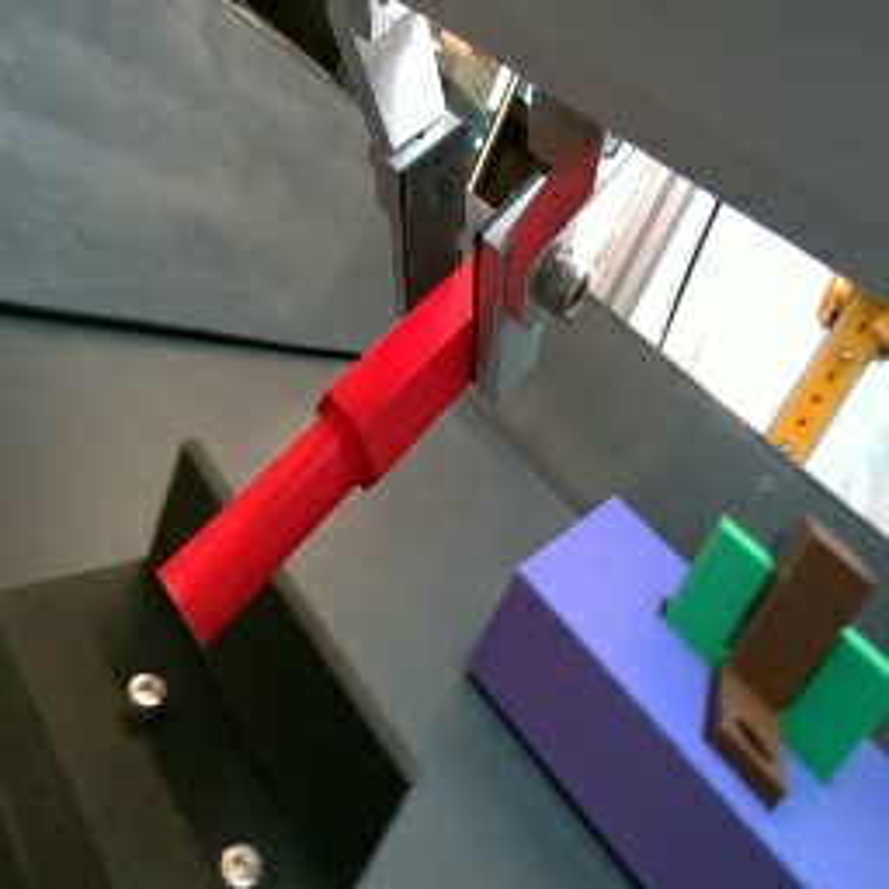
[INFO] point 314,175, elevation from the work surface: 88 millimetres
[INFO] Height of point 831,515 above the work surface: 133 millimetres
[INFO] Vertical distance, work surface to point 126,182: 52 millimetres
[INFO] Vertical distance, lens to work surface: 157 millimetres
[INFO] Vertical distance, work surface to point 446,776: 0 millimetres
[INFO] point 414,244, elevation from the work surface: 139 millimetres
